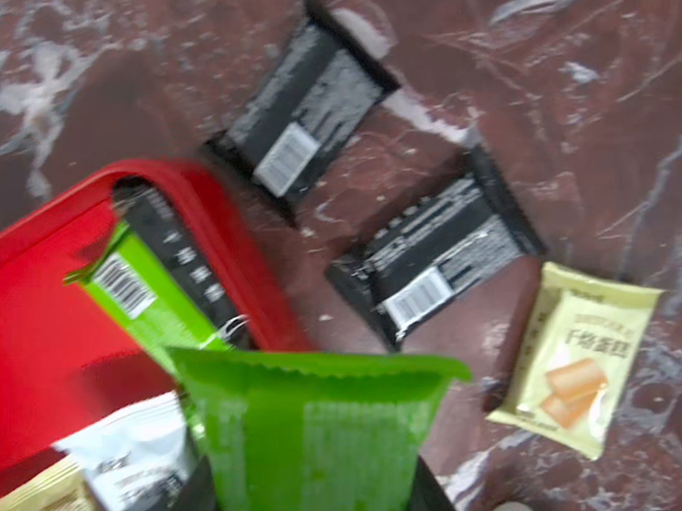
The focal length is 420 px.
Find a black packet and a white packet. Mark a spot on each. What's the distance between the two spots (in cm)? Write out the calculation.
Black packet: pixel (316, 96), depth ≈ 17.4 cm
White packet: pixel (131, 452), depth ≈ 18.5 cm
Gap across the image ≈ 16.6 cm
Depth gap = 18.5 - 17.4 = 1.1 cm
Straight-line distance = √(gap across the image² + depth gap²) = √(16.6² + 1.1²) = 16.6 cm
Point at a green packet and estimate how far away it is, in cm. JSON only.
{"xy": [316, 424], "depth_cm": 7.3}
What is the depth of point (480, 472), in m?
0.214
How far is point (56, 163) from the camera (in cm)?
19.3
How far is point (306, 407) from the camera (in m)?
0.072
